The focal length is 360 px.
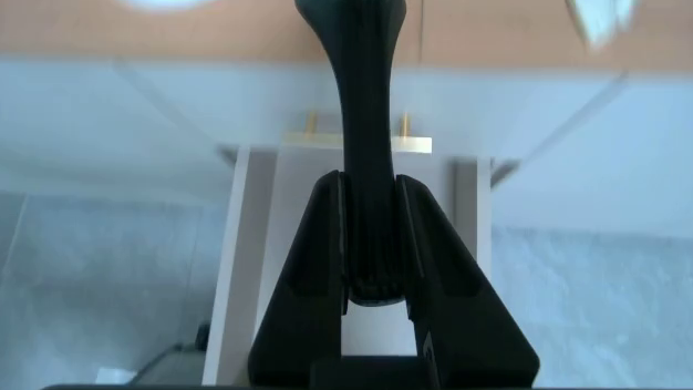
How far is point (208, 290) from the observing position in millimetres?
972

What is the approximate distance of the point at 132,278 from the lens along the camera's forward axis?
1.001 meters

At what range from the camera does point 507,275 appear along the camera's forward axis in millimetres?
926

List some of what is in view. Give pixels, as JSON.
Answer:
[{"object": "black utensil", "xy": [362, 86]}, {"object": "drawer", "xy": [272, 286]}]

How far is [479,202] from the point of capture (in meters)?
0.463

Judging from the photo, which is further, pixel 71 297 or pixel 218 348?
pixel 71 297

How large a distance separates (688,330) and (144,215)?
1.463 meters

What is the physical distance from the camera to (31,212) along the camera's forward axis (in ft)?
3.508

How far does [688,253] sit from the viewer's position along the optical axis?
89.8 centimetres

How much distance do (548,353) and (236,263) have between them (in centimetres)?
83.3

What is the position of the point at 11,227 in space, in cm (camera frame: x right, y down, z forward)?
(-97.2, 9.5, 103.4)

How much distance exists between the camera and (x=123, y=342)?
3.184ft

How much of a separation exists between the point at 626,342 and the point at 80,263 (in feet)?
4.854

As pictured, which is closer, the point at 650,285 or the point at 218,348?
the point at 218,348

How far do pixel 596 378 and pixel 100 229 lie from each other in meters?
1.395

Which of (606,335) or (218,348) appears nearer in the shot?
(218,348)

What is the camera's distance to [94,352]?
38.42 inches

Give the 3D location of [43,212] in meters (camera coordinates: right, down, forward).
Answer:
(-0.908, 0.052, 1.069)
